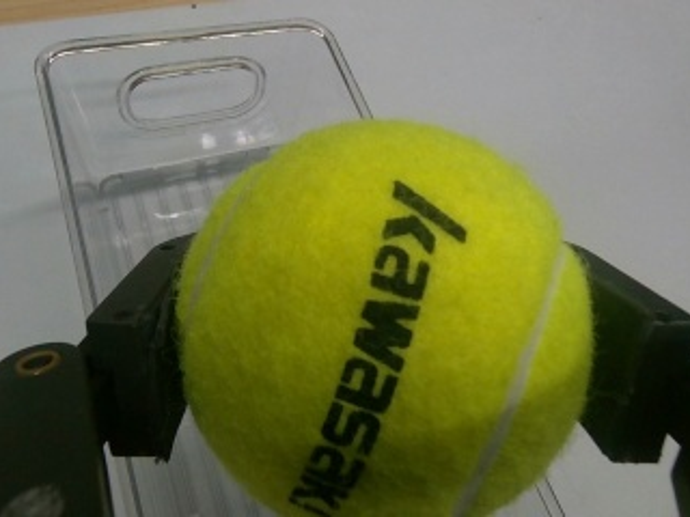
how far behind the spot at (18, 145), depth-wise, is the spot at (499, 24)?
11.2cm.
how far behind the spot at (548, 479), depth-wise, is the spot at (445, 102)?
7.4cm.
how far behind the spot at (182, 479), depth-wise, is the spot at (596, 106)?
13.6cm.
Checking: how far is the spot at (5, 324) from my camera right now?
18.1cm.
Estimate, in the real 3D scene, the distance from the spot at (499, 24) to the spot at (5, 324).
33.7cm.
What's the distance between the spot at (445, 102) and the spot at (18, 145)?
23.0cm.
